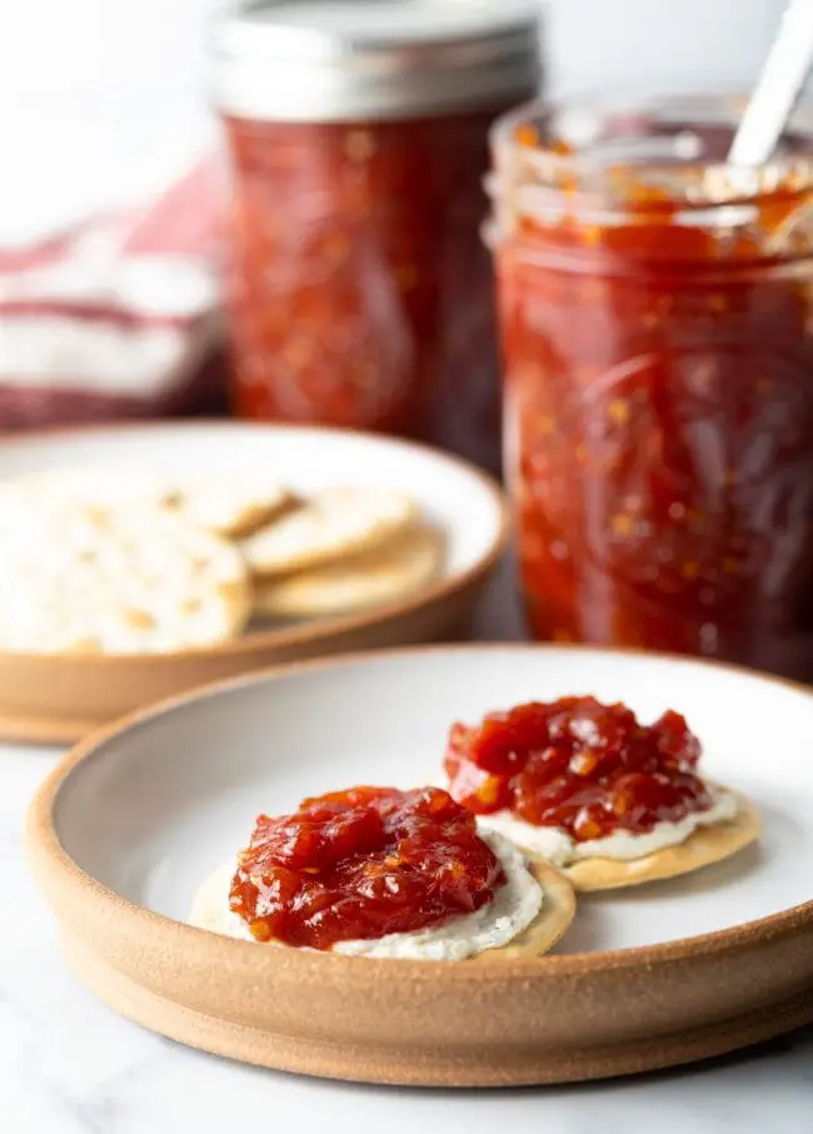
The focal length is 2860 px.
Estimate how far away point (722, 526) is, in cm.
50.7
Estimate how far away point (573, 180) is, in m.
0.511
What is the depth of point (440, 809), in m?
0.418
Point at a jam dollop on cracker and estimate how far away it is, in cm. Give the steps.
Position in the image: (362, 867)
Opposite edges: (232, 887), (489, 849)
Size in the image = √((489 − 232)² + (887 − 849)²) = 260 px
Physical size ≈ 3.7 cm
Distance = focal length × physical size / size in the image = 2860 × 3.7 / 260 = 40.7 cm
